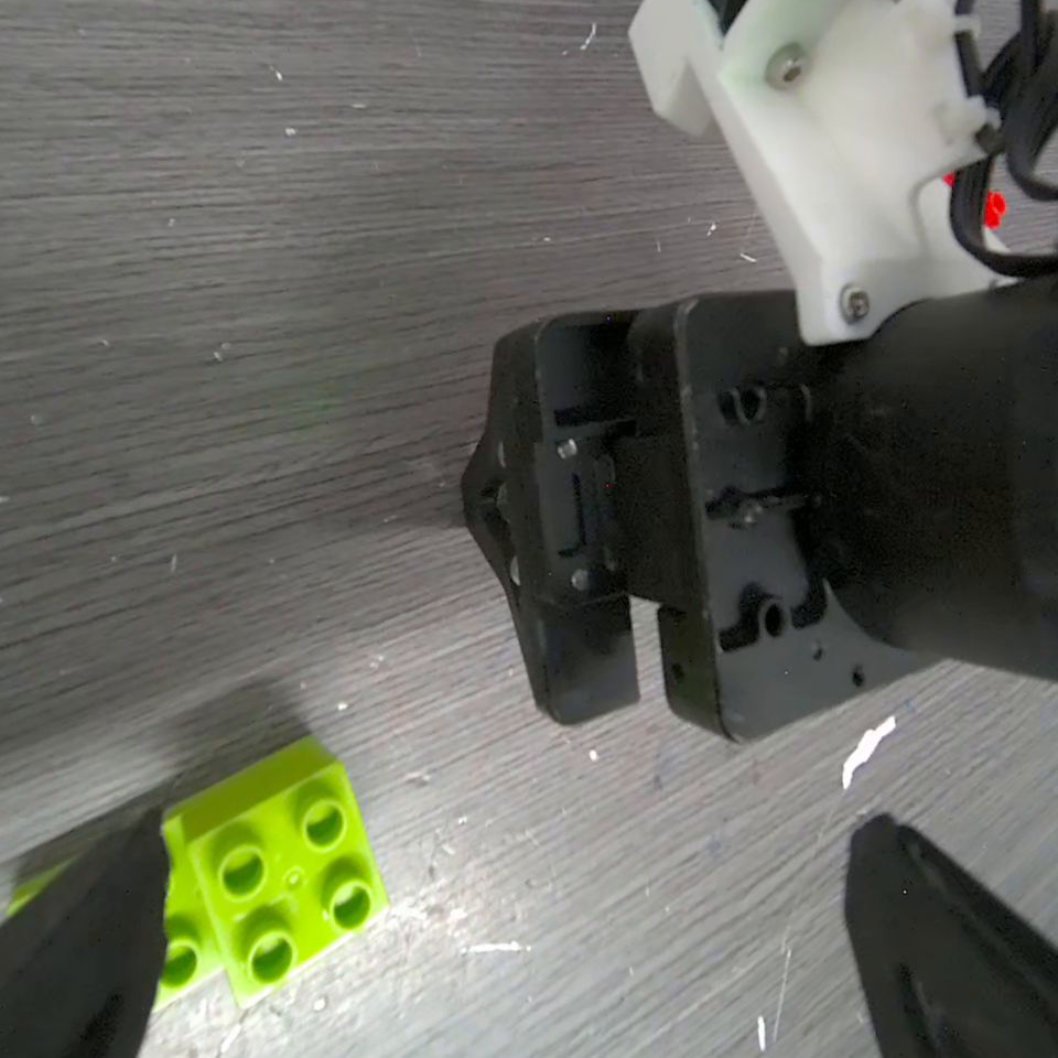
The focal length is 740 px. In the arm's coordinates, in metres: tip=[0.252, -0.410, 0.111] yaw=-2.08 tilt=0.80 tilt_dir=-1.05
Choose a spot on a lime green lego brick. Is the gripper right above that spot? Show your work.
Lime green lego brick: pixel (273, 834)
Going straight down, the gripper lands at: (343, 780)
Error right in the image: about -0.014 m
Error up in the image: about -0.008 m
Image right, in the arm's axes = (cos(yaw), sin(yaw)) = (cos(-2.08), sin(-2.08)) = (-0.487, -0.873)
Image up, in the arm's axes = (-sin(yaw), cos(yaw)) = (0.873, -0.487)
Move = error right * image right + error up * image up = -0.014 * (-0.487, -0.873) + (-0.008) * (0.873, -0.487) = (0.000, 0.016) m
Target = tip + move = (0.252, -0.410) + (0.000, 0.016) = (0.252, -0.394) m
Distance to move = sqrt(0.000^2 + 0.016^2) = 0.016 m
Lined up (within 0.02 m)? 0.016 < 0.02, so yes
